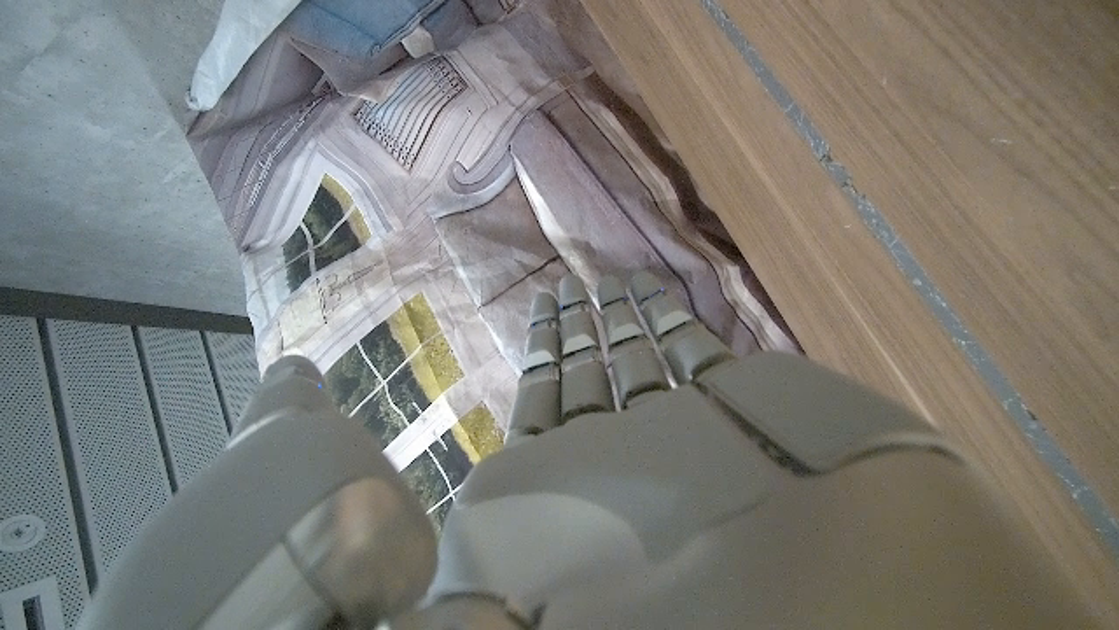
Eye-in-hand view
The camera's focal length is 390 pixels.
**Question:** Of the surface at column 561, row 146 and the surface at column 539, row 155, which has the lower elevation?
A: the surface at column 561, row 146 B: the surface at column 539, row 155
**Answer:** A

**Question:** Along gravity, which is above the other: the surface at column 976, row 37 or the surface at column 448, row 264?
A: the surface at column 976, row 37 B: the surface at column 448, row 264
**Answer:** B

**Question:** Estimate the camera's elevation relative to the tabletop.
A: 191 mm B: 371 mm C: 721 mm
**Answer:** A

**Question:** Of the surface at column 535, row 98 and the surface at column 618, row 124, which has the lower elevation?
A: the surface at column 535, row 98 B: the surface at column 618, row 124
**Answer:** B

